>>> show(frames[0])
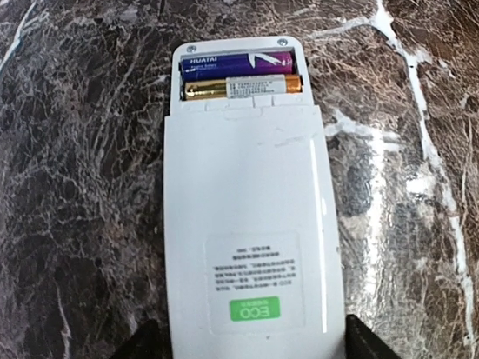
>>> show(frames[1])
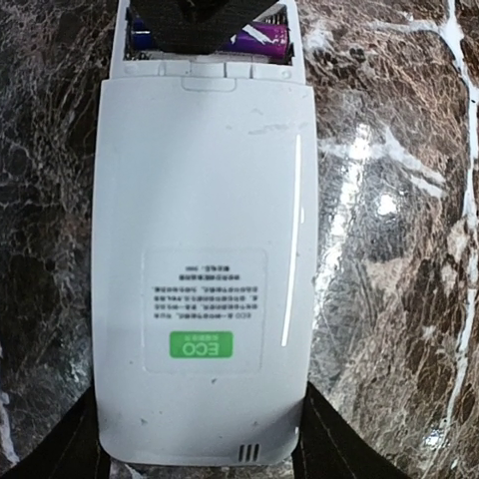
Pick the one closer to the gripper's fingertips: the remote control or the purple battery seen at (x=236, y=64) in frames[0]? remote control
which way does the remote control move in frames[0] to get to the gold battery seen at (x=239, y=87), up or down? up
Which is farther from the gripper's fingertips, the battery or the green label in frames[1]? battery
